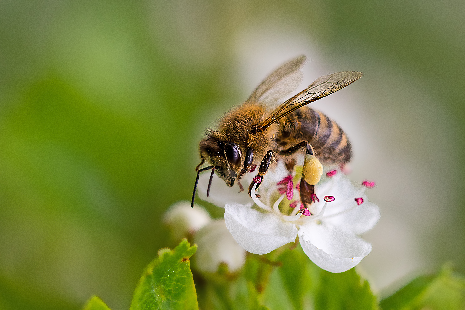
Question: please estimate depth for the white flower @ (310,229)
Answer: 50 mm

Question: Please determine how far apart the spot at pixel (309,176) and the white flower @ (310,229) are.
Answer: 4 mm

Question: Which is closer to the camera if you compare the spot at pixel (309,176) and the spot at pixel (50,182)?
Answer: The spot at pixel (309,176)

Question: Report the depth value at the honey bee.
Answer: 52 mm

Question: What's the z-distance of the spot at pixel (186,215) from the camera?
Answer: 54 mm

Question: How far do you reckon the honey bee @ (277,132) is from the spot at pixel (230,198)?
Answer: 7 mm

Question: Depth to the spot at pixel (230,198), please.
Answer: 52 mm

